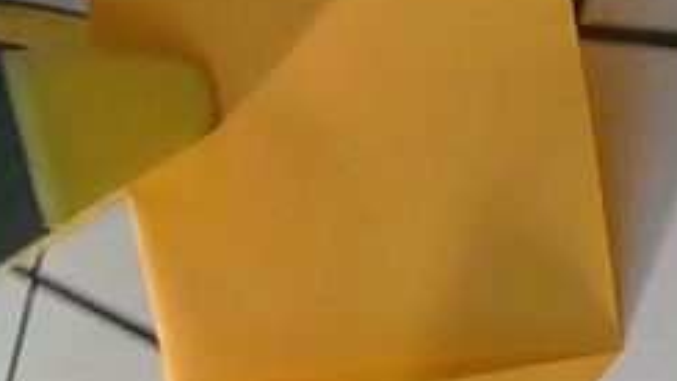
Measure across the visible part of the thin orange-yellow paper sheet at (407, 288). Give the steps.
Physical size ≈ 9.3 cm
Edges: (158, 327), (609, 258)
Size in the image = sqrt((609 - 158)^2 + (327 - 258)^2) = 456 px
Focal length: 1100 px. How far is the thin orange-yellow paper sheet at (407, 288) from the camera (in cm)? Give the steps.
Depth = focal length * physical size / size in the image = 1100 * 9.3 / 456 = 22.4 cm
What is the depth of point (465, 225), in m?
0.213
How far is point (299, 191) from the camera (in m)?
0.217
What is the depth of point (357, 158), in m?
0.215
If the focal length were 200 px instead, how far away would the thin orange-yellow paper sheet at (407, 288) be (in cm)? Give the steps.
Depth = focal length * physical size / size in the image = 200 * 9.3 / 456 = 4.1 cm
